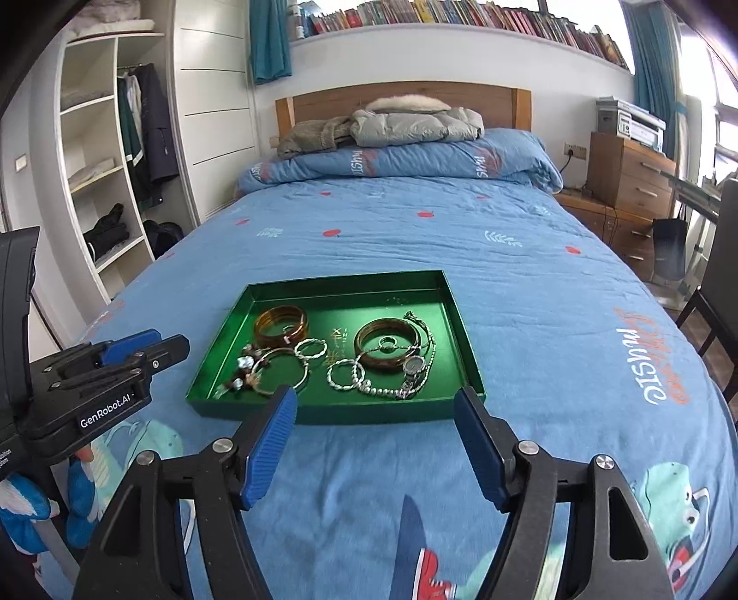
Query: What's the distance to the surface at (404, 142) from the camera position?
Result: 106.9 cm.
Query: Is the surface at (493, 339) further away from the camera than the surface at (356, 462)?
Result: Yes.
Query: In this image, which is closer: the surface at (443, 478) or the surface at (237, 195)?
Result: The surface at (443, 478).
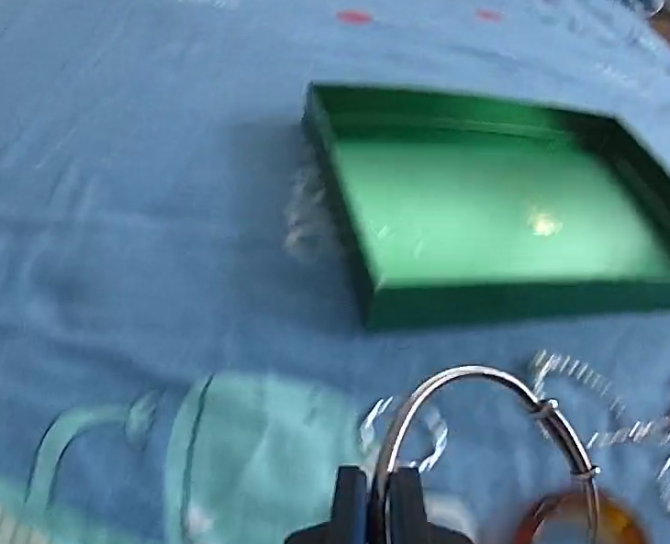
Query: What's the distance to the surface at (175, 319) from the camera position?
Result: 28.1 cm.
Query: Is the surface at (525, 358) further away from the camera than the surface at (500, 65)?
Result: No.
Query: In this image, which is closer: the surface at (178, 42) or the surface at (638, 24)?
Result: The surface at (178, 42).
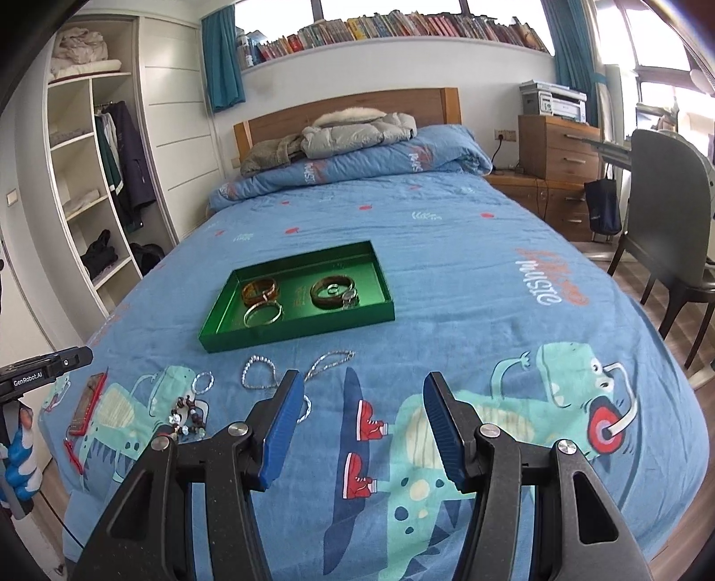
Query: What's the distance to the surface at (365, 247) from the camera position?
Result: 54.7 cm.
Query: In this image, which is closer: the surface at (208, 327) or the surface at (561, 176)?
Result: The surface at (208, 327).
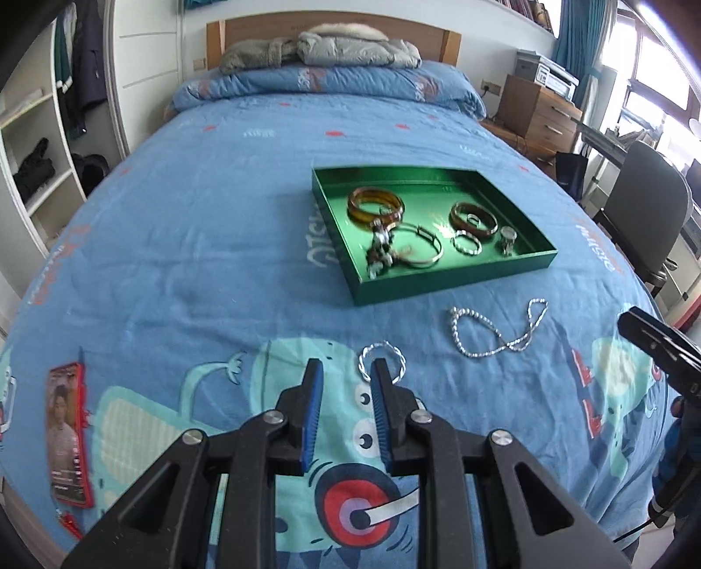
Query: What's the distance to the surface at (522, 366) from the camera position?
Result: 21.7 cm.
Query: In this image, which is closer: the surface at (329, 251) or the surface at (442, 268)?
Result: The surface at (442, 268).
